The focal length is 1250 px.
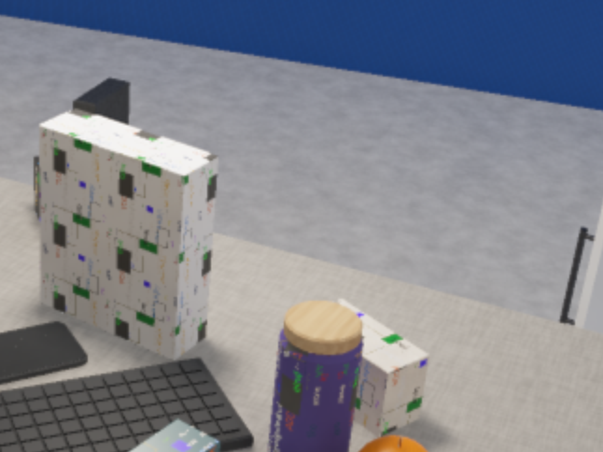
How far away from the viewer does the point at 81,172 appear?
118.1 centimetres

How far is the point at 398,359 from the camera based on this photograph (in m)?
1.120

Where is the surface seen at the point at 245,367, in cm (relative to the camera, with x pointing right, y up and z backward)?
(-5.4, -13.7, -121.2)

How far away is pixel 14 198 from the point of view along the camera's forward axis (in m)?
1.480

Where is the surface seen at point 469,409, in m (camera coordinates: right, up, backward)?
(0.157, -0.172, -1.187)

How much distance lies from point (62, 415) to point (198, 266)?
0.659 ft

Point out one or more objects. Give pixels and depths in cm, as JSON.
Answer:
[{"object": "jar", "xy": [314, 389], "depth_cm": 101.8}]

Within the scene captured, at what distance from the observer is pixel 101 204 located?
1.182 m

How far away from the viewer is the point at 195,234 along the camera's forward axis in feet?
3.828

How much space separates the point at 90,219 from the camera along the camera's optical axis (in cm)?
119.7

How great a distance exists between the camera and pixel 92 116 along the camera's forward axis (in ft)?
3.983

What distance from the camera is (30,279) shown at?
131.8 cm
